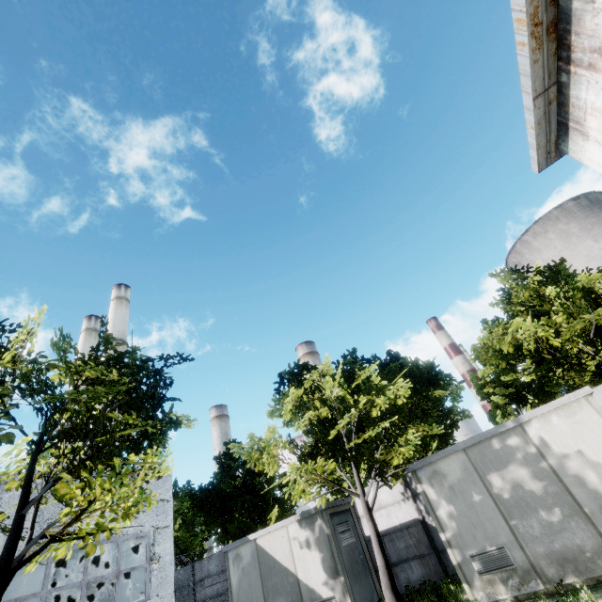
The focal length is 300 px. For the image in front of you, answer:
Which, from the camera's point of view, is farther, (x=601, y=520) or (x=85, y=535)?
(x=85, y=535)

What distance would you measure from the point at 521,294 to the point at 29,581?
1411 inches

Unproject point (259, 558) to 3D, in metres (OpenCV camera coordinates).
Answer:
(-1.63, 10.04, 11.74)

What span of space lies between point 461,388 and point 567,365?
4.76m

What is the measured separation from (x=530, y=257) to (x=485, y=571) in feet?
277

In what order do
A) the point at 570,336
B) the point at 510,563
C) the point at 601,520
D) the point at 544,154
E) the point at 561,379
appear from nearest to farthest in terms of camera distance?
the point at 601,520, the point at 510,563, the point at 544,154, the point at 570,336, the point at 561,379

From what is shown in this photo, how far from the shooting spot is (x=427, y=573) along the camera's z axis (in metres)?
11.5

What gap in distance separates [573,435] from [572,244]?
79.4 m

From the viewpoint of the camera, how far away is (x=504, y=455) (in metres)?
8.49

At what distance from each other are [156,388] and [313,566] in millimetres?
8244

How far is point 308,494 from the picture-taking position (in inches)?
389

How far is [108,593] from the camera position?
16125 millimetres

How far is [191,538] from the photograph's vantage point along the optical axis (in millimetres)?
23656

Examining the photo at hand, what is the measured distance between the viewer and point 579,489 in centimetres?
742

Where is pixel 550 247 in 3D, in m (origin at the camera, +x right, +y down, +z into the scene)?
(57.04, -12.14, 68.75)

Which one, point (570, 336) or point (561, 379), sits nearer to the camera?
point (570, 336)

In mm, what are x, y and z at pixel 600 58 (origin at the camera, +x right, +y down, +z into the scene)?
(6777, -5479, 6809)

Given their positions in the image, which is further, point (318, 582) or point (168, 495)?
point (168, 495)

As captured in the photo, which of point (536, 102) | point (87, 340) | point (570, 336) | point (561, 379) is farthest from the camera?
point (87, 340)

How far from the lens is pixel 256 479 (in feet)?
73.4

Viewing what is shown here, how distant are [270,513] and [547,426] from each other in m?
17.4

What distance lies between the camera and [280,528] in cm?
1166

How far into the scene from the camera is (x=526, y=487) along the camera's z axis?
26.2ft
